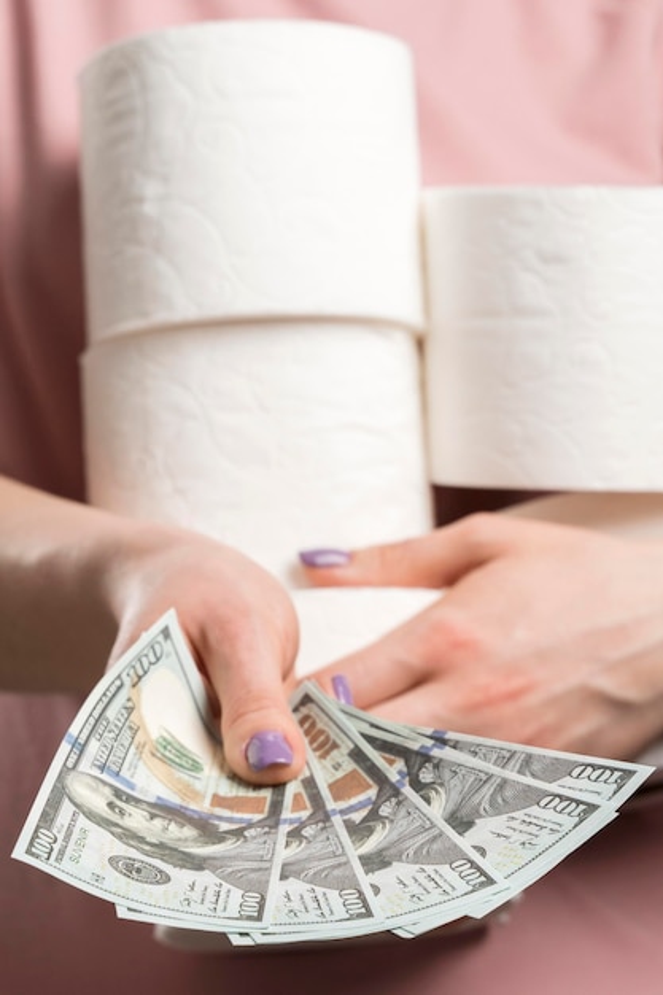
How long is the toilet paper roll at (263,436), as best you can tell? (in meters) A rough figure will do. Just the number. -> 0.11
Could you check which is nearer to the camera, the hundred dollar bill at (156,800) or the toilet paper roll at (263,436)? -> hundred dollar bill
